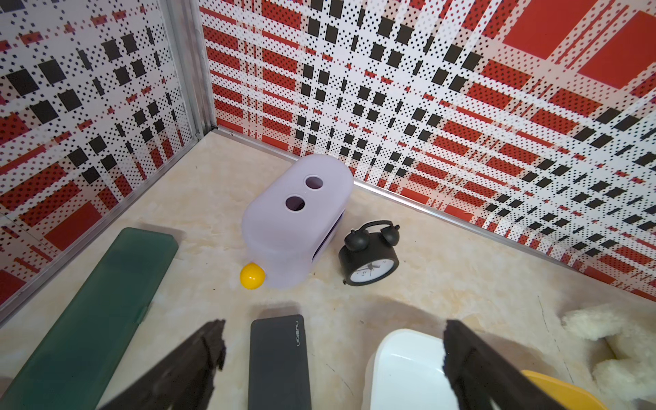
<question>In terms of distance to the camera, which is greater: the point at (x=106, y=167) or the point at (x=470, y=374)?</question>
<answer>point at (x=106, y=167)</answer>
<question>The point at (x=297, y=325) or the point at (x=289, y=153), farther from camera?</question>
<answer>point at (x=289, y=153)</answer>
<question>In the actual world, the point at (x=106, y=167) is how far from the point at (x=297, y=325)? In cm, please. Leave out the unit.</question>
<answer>38.3</answer>
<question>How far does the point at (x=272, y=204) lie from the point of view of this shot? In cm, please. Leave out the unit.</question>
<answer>30.2</answer>
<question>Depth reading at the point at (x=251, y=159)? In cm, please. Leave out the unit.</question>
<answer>49.0</answer>
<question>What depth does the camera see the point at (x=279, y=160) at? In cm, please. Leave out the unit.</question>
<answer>50.9</answer>
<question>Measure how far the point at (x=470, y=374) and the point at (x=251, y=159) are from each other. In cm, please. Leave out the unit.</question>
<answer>48.6</answer>
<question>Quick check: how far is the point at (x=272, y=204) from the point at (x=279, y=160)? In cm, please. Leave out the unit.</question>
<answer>22.9</answer>
